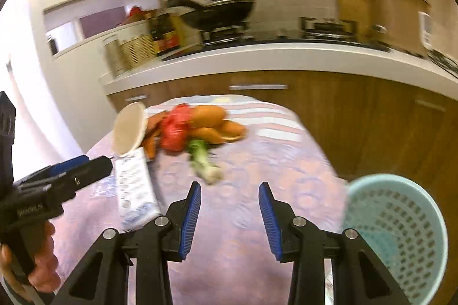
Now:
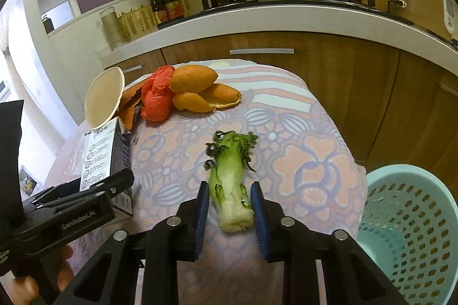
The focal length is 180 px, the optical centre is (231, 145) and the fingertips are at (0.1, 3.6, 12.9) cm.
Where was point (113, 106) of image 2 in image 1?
[136, 137]
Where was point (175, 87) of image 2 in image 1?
[194, 122]
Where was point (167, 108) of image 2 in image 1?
[186, 140]
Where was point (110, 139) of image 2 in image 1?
[140, 166]
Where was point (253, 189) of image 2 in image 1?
[262, 190]
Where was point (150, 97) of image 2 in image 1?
[172, 130]
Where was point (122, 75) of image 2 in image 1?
[144, 110]
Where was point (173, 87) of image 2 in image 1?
[193, 122]
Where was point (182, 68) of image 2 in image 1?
[199, 107]
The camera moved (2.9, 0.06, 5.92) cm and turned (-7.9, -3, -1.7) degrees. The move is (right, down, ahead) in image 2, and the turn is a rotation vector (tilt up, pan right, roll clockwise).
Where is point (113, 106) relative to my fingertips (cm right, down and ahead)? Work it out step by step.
Match in image 1: (136, 137)
Lens distortion: too large to triangulate
Depth by eye ≈ 21.9 cm
Right of the camera ≈ -17.3 cm
Down from the camera ≈ -5.6 cm
Offset = (right, down, depth) - fingertips = (-17.3, -5.6, 21.9) - (0.1, 3.6, 12.9) = (-17.4, -9.2, 9.0) cm
Would closing now pinch that exact spot? no
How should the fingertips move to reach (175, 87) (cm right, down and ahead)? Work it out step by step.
Match in image 1: (194, 122)
Lens distortion: too large to triangulate
Depth by eye ≈ 20.7 cm
Right of the camera ≈ -6.9 cm
Down from the camera ≈ -7.2 cm
Offset = (right, down, depth) - fingertips = (-6.9, -7.2, 20.7) - (0.1, 3.6, 12.9) = (-7.0, -10.8, 7.8) cm
Would closing now pinch that exact spot? no
